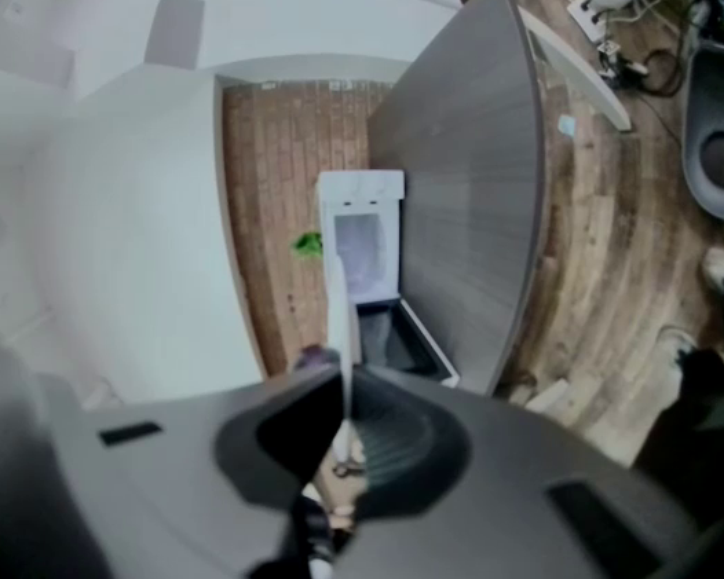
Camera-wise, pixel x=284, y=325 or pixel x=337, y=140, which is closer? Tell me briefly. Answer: That would be pixel x=337, y=140.
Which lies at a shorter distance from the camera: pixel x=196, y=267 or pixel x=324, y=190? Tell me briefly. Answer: Closer: pixel x=324, y=190
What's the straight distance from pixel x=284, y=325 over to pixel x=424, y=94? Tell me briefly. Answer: About 111.9 cm.
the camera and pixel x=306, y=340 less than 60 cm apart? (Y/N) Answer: N
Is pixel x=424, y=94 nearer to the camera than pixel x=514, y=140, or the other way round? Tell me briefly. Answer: Should be pixel x=514, y=140.
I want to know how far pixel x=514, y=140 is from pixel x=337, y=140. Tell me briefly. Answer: 78.9 cm or so.
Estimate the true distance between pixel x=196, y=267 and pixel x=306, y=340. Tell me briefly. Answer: Approximately 68.0 cm.
